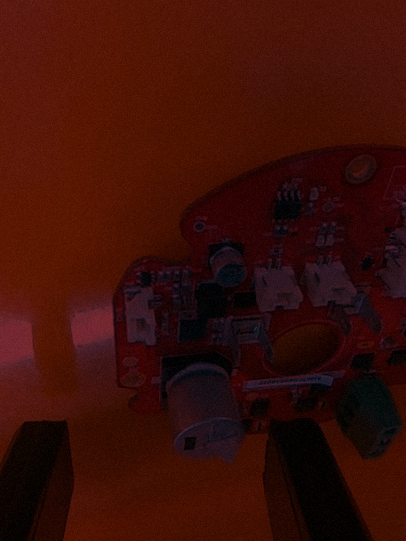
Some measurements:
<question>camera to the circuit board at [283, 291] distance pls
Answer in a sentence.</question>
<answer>Seen from the camera, the circuit board at [283, 291] lies at a depth of 9.1 cm.</answer>
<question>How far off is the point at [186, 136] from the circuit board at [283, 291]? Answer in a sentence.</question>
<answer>The distance separating the circuit board at [283, 291] and the point at [186, 136] is roughly 3.7 cm.</answer>
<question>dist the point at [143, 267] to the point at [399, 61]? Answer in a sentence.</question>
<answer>The Euclidean distance from the point at [143, 267] to the point at [399, 61] measures 6.6 cm.</answer>
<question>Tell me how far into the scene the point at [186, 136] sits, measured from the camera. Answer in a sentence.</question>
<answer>From where the picture was taken, the point at [186, 136] is about 8.6 cm away.</answer>
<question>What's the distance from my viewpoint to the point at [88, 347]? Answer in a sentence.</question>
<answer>The distance between the lens and the point at [88, 347] is 10.8 cm.</answer>
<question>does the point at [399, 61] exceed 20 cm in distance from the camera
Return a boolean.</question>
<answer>False</answer>
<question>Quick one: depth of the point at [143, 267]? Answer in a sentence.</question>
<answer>The distance from the camera to the point at [143, 267] is 8.7 cm.</answer>
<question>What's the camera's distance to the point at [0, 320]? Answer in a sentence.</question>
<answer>Looking through the camera, the point at [0, 320] is about 9.9 cm away.</answer>
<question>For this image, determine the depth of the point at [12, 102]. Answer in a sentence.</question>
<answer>The camera's distance to the point at [12, 102] comes out to 7.6 cm.</answer>
